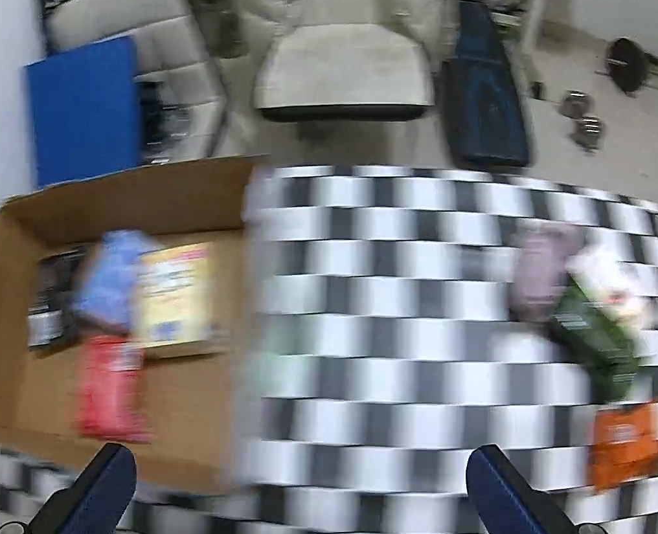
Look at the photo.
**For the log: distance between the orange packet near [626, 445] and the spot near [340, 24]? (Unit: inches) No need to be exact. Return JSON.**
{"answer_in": 47}

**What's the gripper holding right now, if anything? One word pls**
Nothing

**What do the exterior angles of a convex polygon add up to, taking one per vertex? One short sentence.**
They always add up to 360 degrees.

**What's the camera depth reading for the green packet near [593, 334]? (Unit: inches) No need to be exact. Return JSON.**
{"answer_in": 12}

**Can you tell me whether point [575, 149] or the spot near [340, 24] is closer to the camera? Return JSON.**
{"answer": "spot near [340, 24]"}

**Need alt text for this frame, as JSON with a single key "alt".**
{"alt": "Blurry wrist-camera view of an open cardboard box with several packaged items, next to more packets on a black and white checkered surface"}

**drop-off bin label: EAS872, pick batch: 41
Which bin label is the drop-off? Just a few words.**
Bin label EAS872

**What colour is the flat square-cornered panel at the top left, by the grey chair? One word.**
Blue

